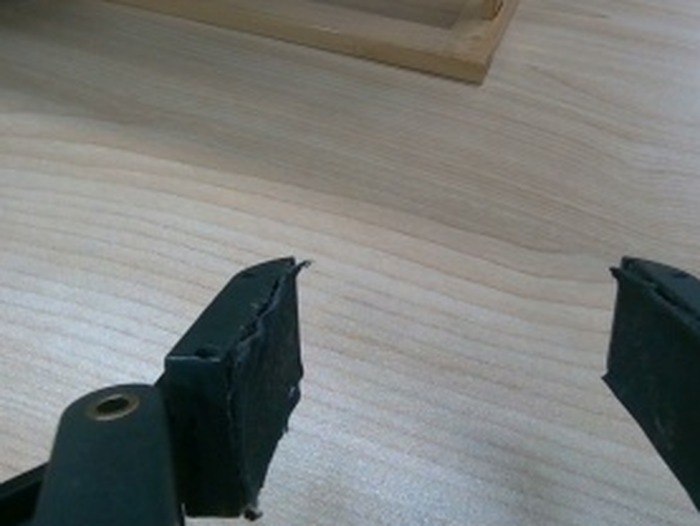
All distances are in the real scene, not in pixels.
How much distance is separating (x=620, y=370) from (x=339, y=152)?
0.13 metres

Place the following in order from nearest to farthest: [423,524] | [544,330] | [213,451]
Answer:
[213,451], [423,524], [544,330]

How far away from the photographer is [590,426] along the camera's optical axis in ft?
0.42

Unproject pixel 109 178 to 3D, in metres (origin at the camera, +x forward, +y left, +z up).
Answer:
(0.190, 0.079, 0.028)

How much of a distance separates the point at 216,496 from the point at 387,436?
2.65 inches

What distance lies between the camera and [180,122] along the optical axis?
20.7 centimetres

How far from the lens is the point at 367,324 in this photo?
0.15m

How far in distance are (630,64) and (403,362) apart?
171 mm

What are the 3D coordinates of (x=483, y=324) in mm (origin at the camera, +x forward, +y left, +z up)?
(148, -37, -17)

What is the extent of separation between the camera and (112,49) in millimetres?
240

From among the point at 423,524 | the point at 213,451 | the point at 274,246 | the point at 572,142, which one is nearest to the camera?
the point at 213,451

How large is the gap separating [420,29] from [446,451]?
0.568ft

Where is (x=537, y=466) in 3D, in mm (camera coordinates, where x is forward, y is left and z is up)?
(124, -44, -47)

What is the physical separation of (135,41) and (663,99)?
0.722 feet

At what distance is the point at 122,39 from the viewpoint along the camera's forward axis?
24.4cm

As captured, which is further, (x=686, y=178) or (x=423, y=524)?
(x=686, y=178)

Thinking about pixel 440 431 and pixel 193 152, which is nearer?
pixel 440 431

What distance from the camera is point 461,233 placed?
16.8 centimetres

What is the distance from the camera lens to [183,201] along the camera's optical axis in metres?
0.18

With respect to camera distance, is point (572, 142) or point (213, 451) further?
point (572, 142)

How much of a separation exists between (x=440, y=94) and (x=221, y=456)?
6.95 inches

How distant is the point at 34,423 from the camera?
138 millimetres

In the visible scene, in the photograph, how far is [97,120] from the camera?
210mm
